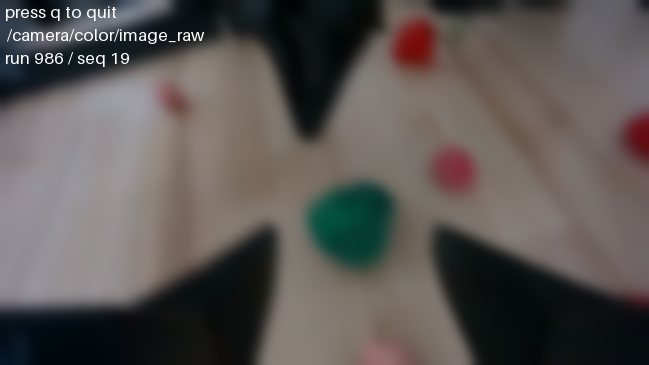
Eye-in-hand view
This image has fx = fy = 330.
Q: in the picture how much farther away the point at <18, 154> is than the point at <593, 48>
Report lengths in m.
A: 0.073 metres.
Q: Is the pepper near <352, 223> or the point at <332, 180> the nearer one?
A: The pepper near <352, 223>.
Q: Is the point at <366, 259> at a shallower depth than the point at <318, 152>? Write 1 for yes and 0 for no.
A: 1
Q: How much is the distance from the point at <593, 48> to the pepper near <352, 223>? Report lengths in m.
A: 0.278 metres.
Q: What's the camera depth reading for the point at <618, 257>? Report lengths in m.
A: 0.181 metres.
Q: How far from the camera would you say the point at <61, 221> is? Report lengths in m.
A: 0.282 metres.
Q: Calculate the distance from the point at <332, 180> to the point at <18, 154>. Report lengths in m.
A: 0.359 metres.
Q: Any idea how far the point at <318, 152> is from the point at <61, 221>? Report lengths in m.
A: 0.232 metres.
